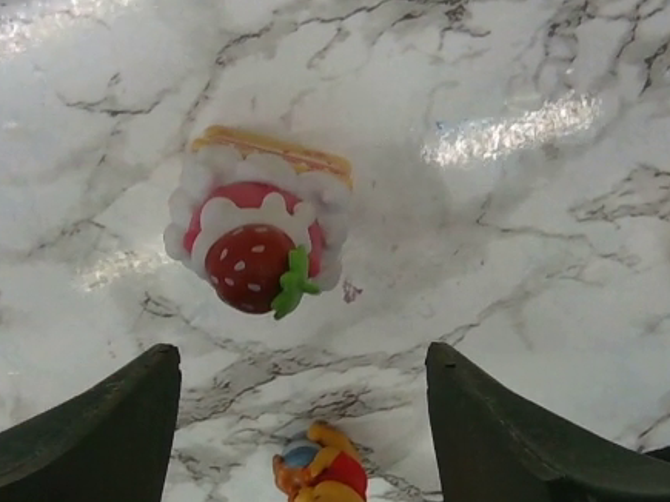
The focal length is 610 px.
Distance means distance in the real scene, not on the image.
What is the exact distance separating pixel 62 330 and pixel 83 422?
13.6 cm

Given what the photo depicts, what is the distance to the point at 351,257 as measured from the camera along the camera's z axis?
0.691 feet

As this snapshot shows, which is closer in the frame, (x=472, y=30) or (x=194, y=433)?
(x=472, y=30)

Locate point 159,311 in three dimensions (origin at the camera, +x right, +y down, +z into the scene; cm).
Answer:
(-6.3, 2.2, 21.6)

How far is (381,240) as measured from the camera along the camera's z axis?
20.9cm

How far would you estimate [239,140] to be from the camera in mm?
193

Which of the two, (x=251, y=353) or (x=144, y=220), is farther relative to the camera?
(x=251, y=353)

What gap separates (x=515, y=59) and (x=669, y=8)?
0.154ft

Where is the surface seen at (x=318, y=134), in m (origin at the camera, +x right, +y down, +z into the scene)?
(-0.005, -0.037, 0.194)

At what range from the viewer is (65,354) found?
0.726 ft

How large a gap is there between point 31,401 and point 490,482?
19.8 cm

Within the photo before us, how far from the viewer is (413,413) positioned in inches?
9.32

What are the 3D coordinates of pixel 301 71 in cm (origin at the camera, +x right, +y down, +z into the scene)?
(-1.0, -5.4, 18.7)

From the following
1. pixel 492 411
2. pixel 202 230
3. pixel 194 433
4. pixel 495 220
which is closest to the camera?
pixel 492 411

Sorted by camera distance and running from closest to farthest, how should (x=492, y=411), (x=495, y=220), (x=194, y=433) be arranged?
1. (x=492, y=411)
2. (x=495, y=220)
3. (x=194, y=433)

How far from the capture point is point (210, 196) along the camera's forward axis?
15.3 cm

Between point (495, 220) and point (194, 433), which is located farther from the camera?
point (194, 433)

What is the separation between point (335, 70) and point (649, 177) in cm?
11.0

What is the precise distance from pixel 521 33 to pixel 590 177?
0.053 m

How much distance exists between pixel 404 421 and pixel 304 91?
0.132m

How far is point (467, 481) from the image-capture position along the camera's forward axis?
0.352 ft

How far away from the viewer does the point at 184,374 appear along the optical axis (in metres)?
0.226

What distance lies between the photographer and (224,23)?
0.592 feet
